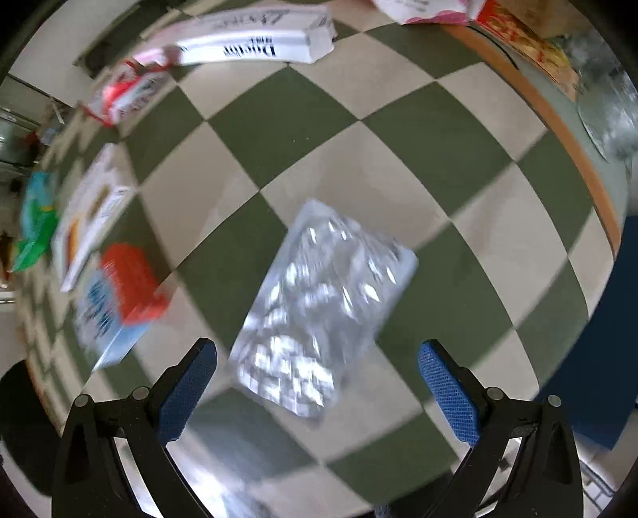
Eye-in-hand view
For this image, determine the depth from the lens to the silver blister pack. Approx. 4.9 inches
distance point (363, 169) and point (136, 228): Approx. 6.4 inches
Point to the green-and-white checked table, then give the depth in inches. (419, 167), 4.8 inches
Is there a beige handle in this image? No
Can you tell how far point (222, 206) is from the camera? Approx. 5.3 inches
